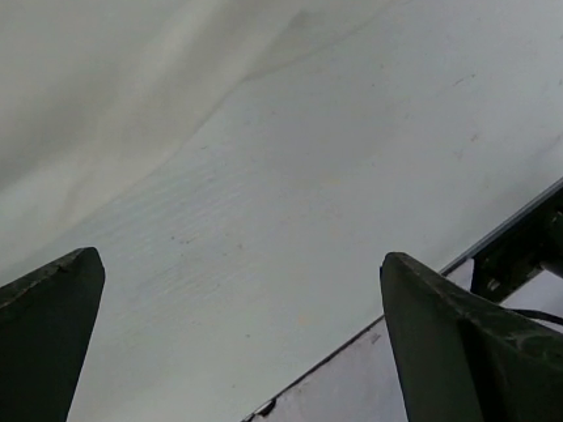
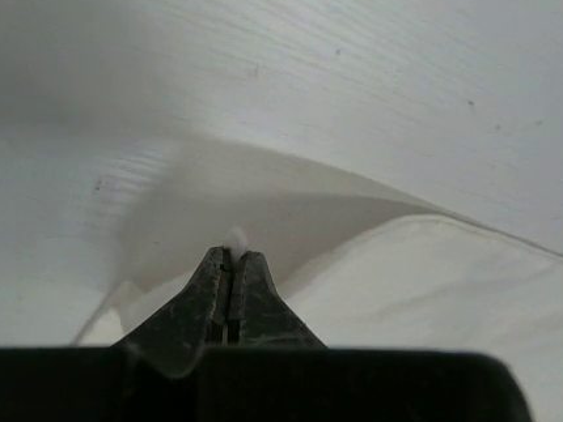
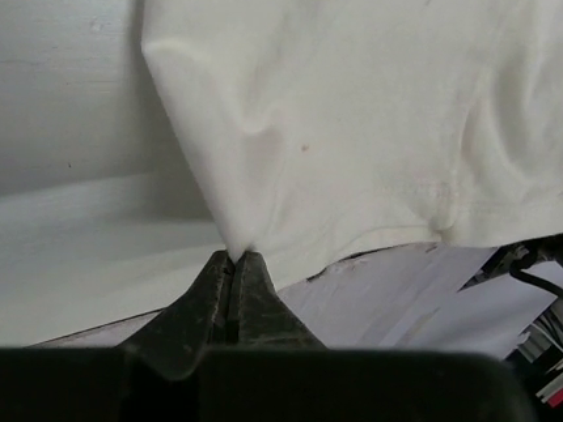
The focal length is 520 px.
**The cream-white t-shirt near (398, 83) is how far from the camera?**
Around 19.2 centimetres.

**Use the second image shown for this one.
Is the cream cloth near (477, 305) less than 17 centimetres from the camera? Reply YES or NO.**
NO.

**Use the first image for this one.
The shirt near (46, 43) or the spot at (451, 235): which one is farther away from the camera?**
The spot at (451, 235).

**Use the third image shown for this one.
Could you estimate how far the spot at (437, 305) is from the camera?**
Around 46.3 centimetres.

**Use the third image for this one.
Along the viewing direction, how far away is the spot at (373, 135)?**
Around 20.3 centimetres.

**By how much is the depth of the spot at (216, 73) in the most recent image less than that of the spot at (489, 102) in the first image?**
20.6 centimetres.

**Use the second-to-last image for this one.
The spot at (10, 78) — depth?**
Around 16.1 centimetres.

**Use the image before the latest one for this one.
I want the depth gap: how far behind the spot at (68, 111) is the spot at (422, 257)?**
Around 7.3 centimetres.

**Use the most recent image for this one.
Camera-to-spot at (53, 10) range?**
Around 11.3 centimetres.

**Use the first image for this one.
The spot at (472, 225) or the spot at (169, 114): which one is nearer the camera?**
The spot at (169, 114).

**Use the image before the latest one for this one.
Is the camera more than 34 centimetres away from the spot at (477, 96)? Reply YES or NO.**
NO.

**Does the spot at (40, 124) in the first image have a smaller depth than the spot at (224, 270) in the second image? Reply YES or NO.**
NO.

